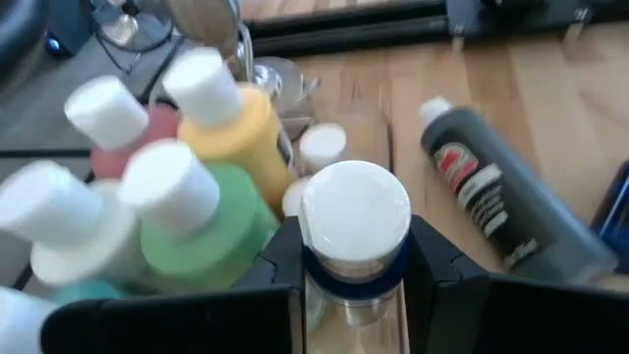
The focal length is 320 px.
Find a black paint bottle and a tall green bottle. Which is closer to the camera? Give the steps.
Black paint bottle: pixel (551, 250), depth ≈ 17.2 cm
Tall green bottle: pixel (210, 225), depth ≈ 12.2 cm
Comparison: 12.2 < 17.2
Closer: tall green bottle
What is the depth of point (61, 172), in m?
0.118
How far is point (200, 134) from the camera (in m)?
0.148
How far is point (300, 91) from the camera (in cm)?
32.2
